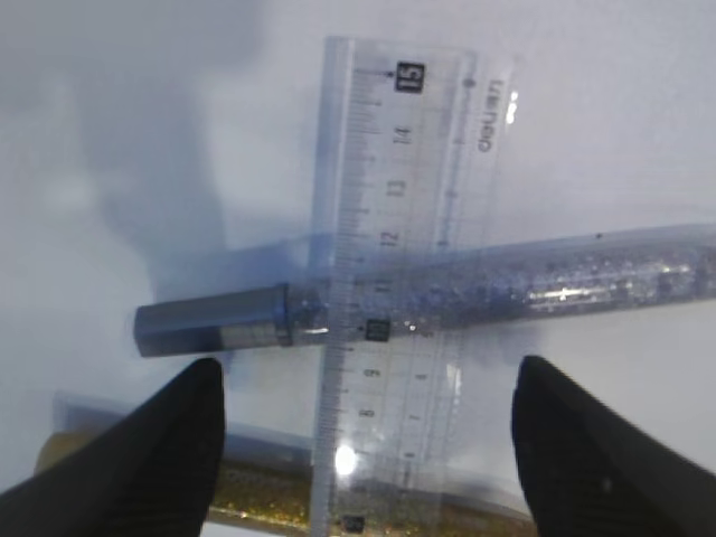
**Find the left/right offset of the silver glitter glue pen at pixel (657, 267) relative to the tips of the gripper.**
2 in to the right

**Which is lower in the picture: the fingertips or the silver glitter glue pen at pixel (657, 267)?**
the fingertips

